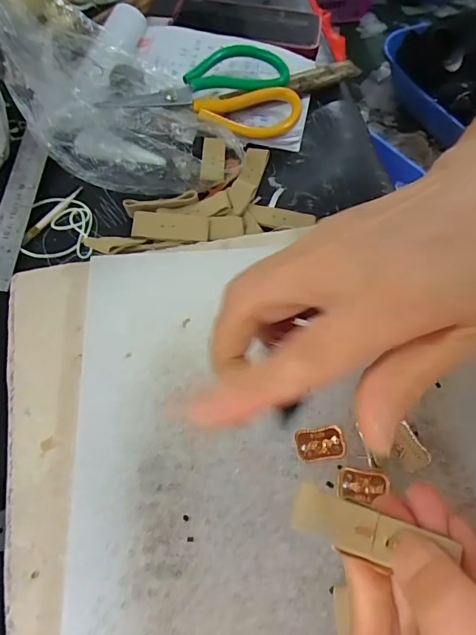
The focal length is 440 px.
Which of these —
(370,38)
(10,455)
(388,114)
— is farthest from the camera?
(370,38)

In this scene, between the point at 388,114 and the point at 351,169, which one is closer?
the point at 351,169

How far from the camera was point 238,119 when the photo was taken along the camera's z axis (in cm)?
42.8

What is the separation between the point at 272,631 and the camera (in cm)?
20.7

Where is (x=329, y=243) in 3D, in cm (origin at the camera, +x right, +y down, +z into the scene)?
(3.2, -2.6, 15.5)

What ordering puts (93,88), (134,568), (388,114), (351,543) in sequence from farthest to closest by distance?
(388,114) > (93,88) > (134,568) > (351,543)

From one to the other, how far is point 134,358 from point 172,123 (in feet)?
0.766

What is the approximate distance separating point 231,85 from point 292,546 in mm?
393

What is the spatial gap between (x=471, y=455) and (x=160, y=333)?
0.196 m

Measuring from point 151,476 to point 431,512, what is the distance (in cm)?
14.4

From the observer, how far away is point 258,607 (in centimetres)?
21.1

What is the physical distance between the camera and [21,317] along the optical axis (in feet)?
0.988

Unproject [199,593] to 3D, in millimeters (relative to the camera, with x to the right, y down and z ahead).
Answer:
(-19, 136, 214)

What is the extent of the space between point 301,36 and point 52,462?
1.713 feet

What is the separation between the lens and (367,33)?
1.961 metres

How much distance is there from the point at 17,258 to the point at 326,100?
0.337m

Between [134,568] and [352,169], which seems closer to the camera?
[134,568]

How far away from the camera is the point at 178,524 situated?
227 mm

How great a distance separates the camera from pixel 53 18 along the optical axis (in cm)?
38.1

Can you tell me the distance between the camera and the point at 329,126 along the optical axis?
1.400ft

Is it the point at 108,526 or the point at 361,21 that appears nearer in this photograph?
the point at 108,526

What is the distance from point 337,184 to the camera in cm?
39.5

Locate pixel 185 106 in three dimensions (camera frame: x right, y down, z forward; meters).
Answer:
(-0.048, -0.191, 0.396)
